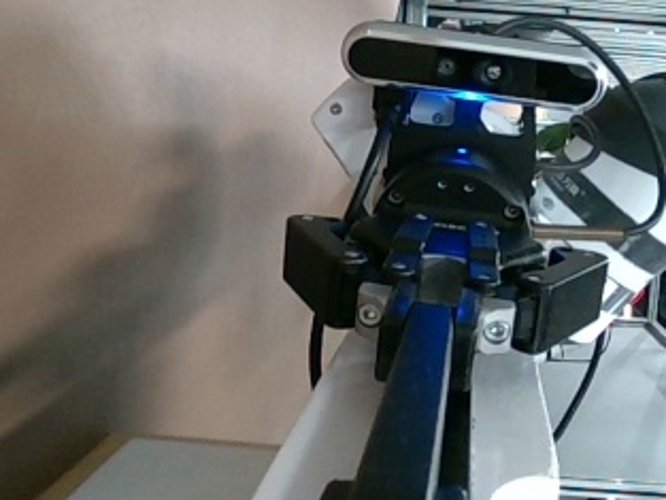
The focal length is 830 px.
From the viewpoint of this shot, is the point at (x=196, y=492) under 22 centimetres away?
Nope.
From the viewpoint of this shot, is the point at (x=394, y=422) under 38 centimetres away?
Yep.
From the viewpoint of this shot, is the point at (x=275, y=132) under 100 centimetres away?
Yep.
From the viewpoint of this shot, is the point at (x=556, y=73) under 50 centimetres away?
Yep.
